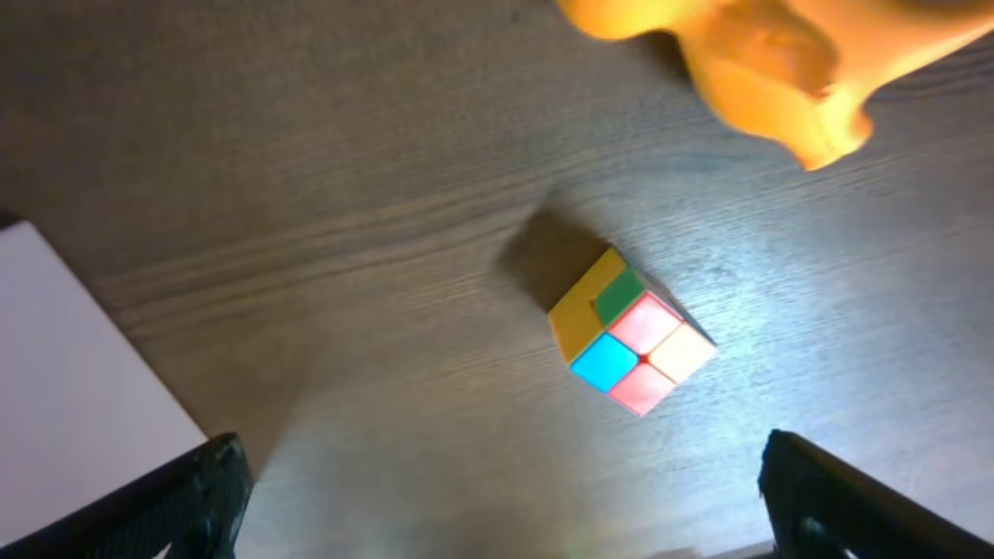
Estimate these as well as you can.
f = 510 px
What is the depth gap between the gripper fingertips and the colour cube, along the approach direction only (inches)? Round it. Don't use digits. Five inches
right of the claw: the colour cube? Yes
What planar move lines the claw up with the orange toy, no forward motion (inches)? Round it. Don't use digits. Four inches right and three inches up
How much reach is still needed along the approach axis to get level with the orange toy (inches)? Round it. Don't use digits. Four inches
